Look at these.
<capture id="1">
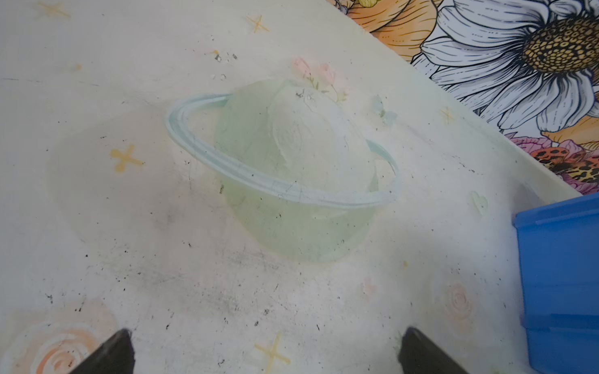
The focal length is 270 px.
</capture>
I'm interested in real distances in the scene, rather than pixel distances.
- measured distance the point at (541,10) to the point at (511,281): 34.0 centimetres
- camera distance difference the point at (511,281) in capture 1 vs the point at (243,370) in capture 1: 20.9 centimetres
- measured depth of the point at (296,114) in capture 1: 31.2 centimetres
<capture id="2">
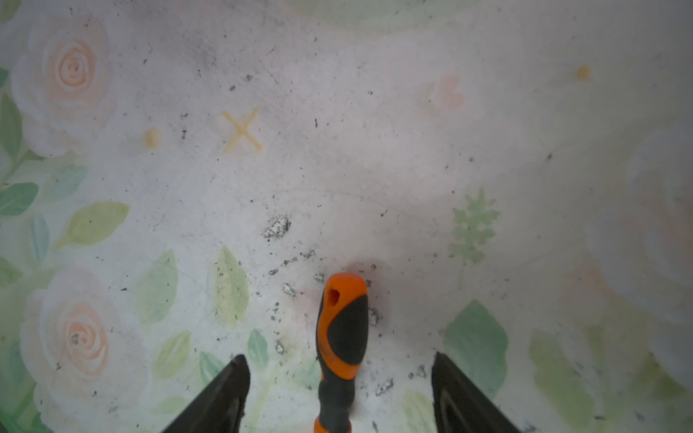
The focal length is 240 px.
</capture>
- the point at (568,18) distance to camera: 11.4 centimetres
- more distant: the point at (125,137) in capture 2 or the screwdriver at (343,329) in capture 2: the point at (125,137) in capture 2
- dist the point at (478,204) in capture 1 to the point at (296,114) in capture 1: 30.9 centimetres
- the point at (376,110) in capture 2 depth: 13.1 centimetres
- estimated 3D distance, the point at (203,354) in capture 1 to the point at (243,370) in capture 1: 3.3 centimetres
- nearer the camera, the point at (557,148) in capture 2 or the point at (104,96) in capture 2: the point at (557,148) in capture 2
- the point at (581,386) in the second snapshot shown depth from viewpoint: 11.5 centimetres
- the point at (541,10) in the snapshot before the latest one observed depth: 40.1 centimetres
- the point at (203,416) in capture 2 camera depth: 6.3 centimetres
